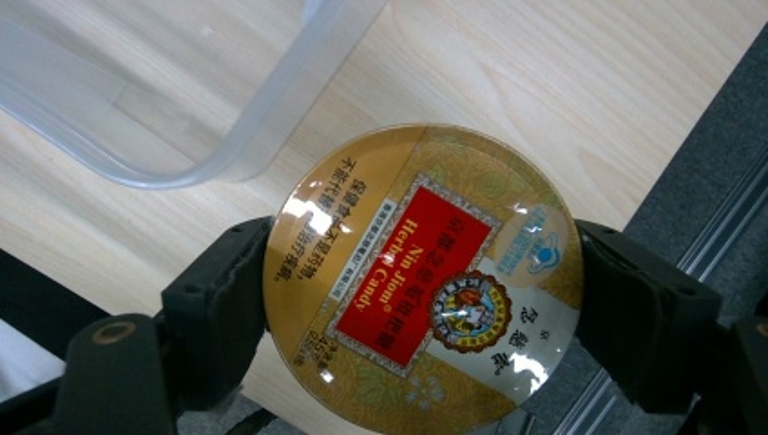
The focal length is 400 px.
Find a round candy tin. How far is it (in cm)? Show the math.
Location: (422, 267)
Opposite edges: (265, 279), (582, 279)
Span in the image = 582 - 265 = 317 px
Real span: about 6.0 cm
Distance = focal length * real span / span in the image = 400 * 6.0 / 317 = 7.6 cm
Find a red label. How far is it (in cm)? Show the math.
Location: (439, 234)
Opposite edges: (369, 347), (456, 207)
Span in the image = sqrt((456 - 369)^2 + (347 - 207)^2) = 165 px
Real span: about 3.1 cm
Distance = focal length * real span / span in the image = 400 * 3.1 / 165 = 7.5 cm
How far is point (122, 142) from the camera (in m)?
0.230
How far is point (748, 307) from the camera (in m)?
1.021
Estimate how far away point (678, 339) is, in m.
0.061
